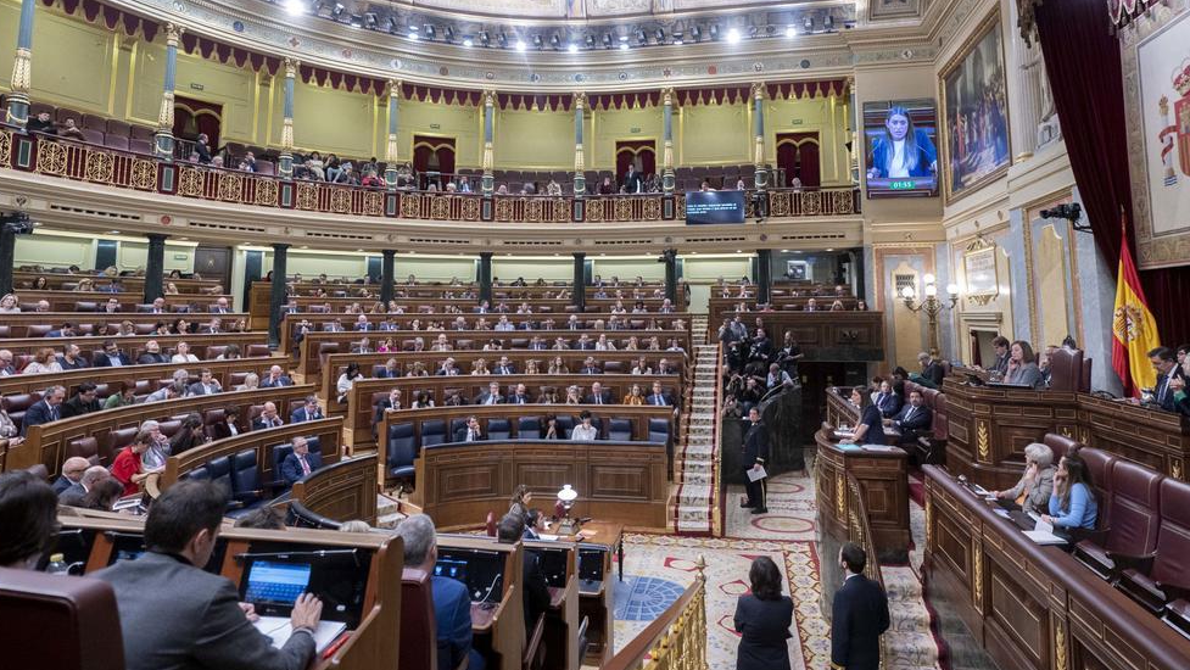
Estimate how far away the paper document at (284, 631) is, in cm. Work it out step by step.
Opposite edges: (253, 625), (347, 631)
True size ≈ 29.6 cm
Size in the image = √((347 - 253)² + (631 - 625)²) = 94 px
Focal length ≈ 700 px
Depth = focal length × true size / size in the image = 700 × 29.6 / 94 = 220.4 cm
